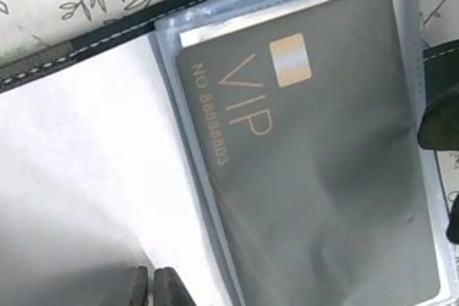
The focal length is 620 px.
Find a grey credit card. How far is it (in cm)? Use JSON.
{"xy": [293, 85], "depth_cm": 14.7}
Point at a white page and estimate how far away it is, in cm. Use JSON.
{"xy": [40, 183], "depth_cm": 13.7}
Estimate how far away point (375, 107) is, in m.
0.152
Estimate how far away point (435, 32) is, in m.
0.193
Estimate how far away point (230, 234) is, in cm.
15.7
